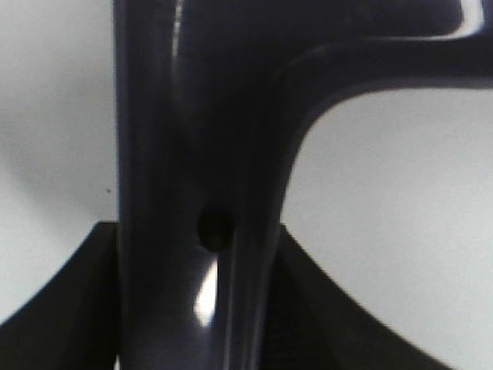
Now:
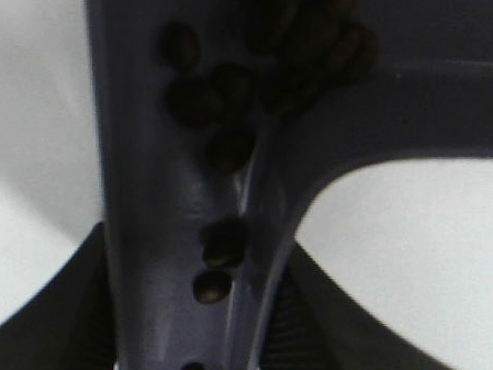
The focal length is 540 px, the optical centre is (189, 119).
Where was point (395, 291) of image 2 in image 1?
out of view
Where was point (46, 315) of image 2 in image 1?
on the gripper
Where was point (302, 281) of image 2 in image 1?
on the gripper
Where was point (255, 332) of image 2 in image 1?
on the gripper
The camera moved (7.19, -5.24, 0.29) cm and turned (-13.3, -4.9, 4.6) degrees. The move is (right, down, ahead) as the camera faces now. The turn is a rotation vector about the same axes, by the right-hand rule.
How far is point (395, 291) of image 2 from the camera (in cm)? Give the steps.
In image 1: out of view, so can't triangulate
Depth by eye ≈ 13.9 cm
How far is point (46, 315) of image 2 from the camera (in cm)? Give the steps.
In image 1: it moves with the camera, so can't triangulate
Depth by eye ≈ 8.0 cm
